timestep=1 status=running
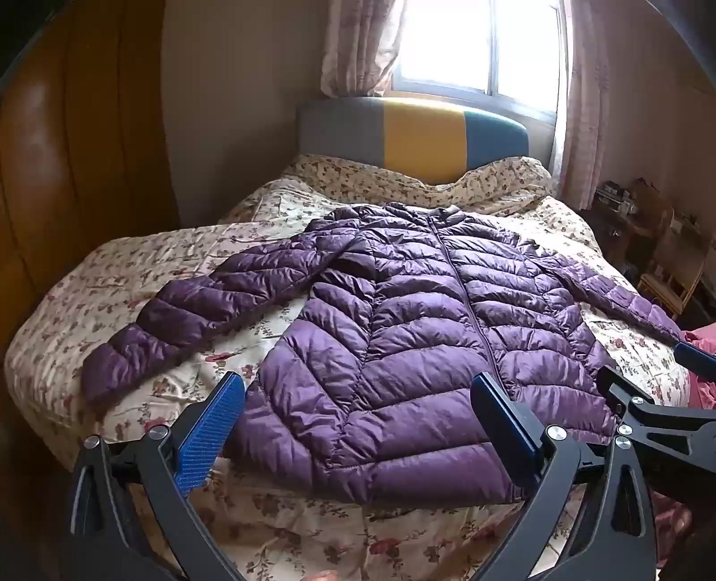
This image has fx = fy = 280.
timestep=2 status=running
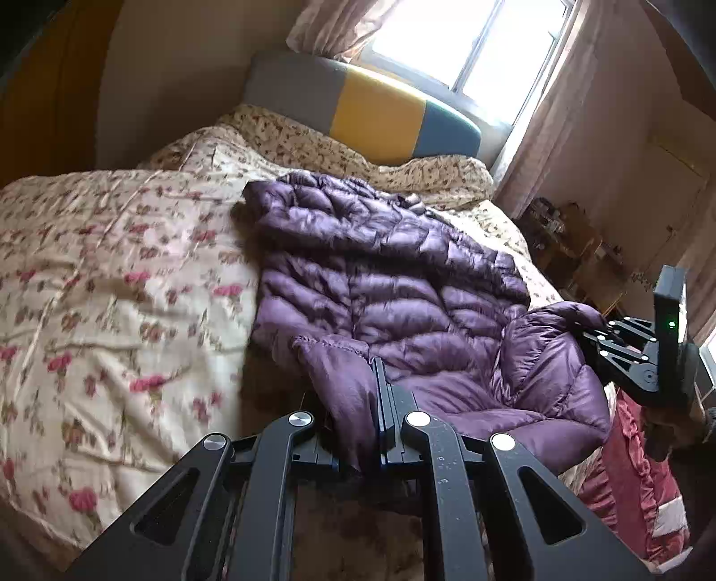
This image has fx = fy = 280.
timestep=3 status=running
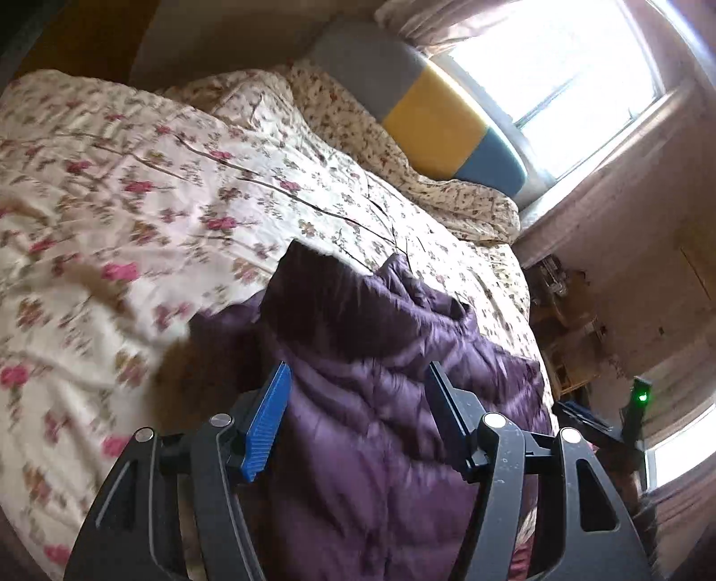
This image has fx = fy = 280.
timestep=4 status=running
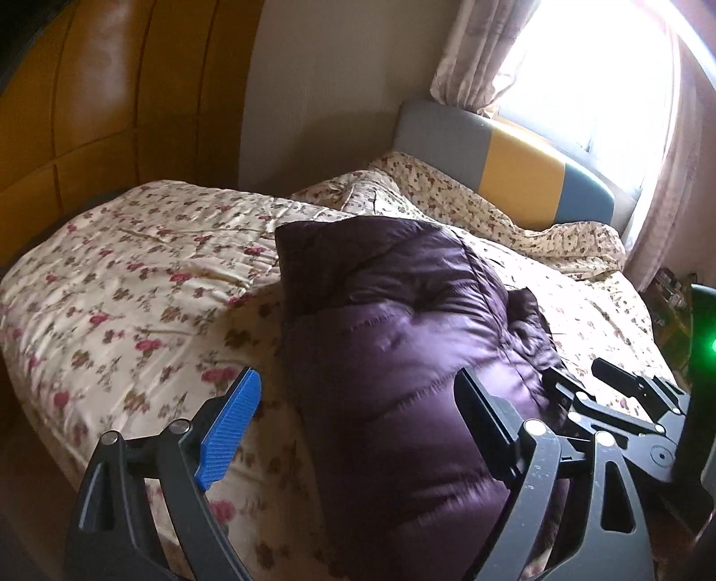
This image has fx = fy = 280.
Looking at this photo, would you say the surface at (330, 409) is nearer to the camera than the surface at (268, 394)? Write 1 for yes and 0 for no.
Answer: 1
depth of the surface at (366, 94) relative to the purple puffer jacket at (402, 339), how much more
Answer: 37.0 inches
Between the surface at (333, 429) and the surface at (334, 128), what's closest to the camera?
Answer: The surface at (333, 429)
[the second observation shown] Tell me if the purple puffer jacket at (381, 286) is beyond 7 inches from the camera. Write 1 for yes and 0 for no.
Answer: 1
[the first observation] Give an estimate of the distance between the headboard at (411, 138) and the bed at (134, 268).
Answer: 43.5 inches
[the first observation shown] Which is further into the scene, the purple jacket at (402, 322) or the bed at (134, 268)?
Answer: The bed
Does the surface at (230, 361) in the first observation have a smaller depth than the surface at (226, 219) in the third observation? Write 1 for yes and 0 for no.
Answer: 0
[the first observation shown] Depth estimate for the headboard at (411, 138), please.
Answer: 40.2 inches
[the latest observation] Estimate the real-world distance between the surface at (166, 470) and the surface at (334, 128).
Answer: 59.9 inches
